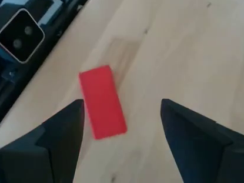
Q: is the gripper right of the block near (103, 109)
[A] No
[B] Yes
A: [B]
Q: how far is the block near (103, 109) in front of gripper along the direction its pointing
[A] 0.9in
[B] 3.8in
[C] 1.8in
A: [C]
